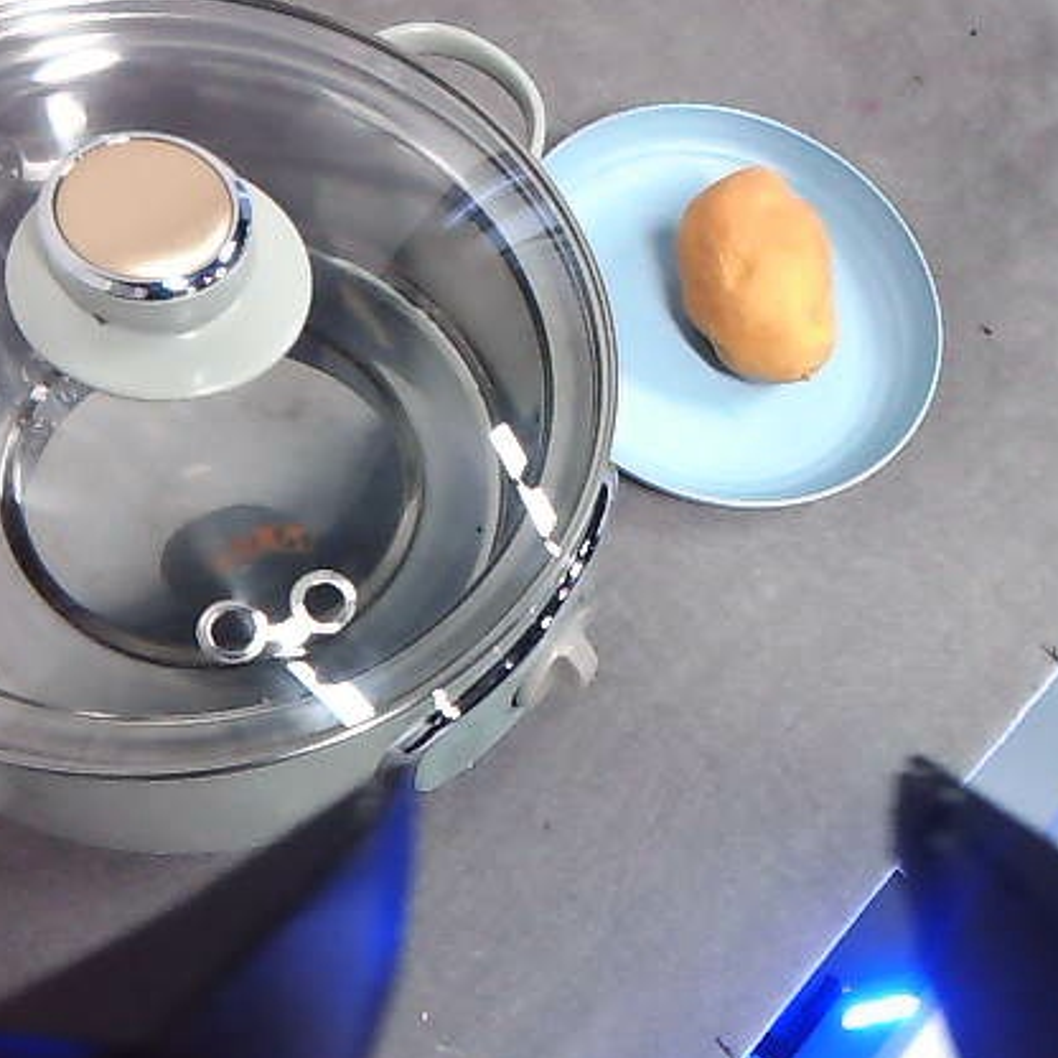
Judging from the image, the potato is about 9.1 cm long.
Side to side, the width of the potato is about 6.4 cm.
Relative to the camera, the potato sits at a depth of 47.1 cm.
